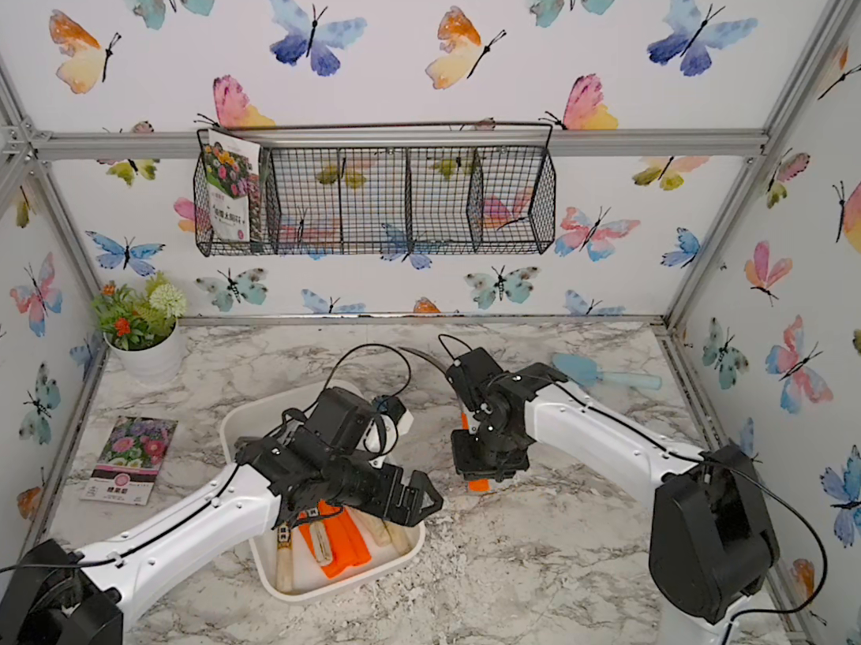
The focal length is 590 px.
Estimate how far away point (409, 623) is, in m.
0.852
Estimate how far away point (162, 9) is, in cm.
82.6
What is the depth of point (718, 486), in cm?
53.9
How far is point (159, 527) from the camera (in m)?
0.494
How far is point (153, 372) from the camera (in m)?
1.107
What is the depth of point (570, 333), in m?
1.213
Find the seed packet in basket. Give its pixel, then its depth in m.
(233, 165), 0.887 m
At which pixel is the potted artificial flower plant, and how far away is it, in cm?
(140, 331), 102.2 cm
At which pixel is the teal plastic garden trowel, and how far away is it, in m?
(586, 371), 1.149 m
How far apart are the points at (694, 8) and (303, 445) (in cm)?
80.9
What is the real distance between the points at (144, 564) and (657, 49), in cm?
96.1
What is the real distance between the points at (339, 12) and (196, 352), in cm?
65.2
